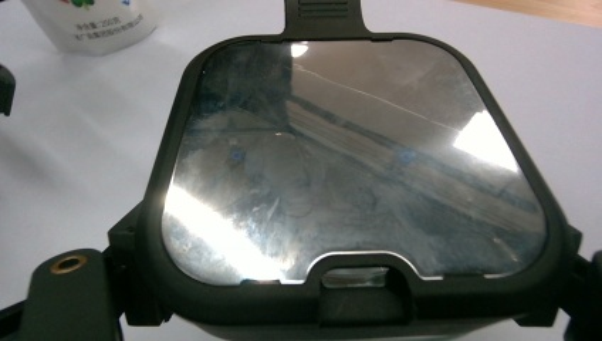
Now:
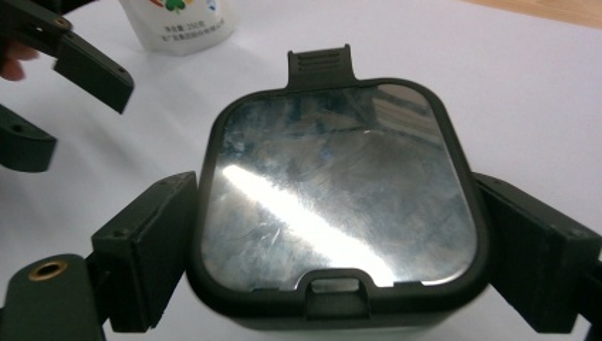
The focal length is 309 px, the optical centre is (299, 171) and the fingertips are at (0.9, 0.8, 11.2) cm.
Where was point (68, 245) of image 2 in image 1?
out of view
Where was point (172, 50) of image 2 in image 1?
[89, 50]
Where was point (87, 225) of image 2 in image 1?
out of view
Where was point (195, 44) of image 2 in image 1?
[113, 42]
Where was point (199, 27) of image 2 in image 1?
[114, 24]
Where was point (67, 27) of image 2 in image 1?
out of view
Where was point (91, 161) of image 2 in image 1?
[3, 179]
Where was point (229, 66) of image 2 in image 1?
[153, 63]
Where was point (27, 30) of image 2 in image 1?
out of view
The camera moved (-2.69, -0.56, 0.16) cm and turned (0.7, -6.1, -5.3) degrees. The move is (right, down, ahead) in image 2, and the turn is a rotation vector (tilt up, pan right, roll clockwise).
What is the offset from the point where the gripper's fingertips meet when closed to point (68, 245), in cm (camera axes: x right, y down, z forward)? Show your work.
Match in image 1: out of view, so can't triangulate
Depth by eye ≈ 18.5 cm
Right of the camera ≈ -14.0 cm
Down from the camera ≈ 4.5 cm
From the fingertips = (right, down, depth) − fingertips = (-14.0, 4.5, 18.5) − (0.9, 0.8, 11.2) = (-14.9, 3.7, 7.3) cm
Would the fingertips close on that exact spot? no
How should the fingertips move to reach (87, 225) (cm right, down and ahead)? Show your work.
Match in image 1: out of view, so can't triangulate
Depth by eye ≈ 19.2 cm
Right of the camera = (x − centre x) × depth / focal length = (87 − 299) × 19.2 / 309 = -13.2 cm
Down from the camera = (y − centre y) × depth / focal length = (225 − 171) × 19.2 / 309 = 3.4 cm
From the fingertips = (right, down, depth) − fingertips = (-13.2, 3.4, 19.2) − (0.9, 0.8, 11.2) = (-14.1, 2.6, 8.0) cm
Would the fingertips close on that exact spot? no
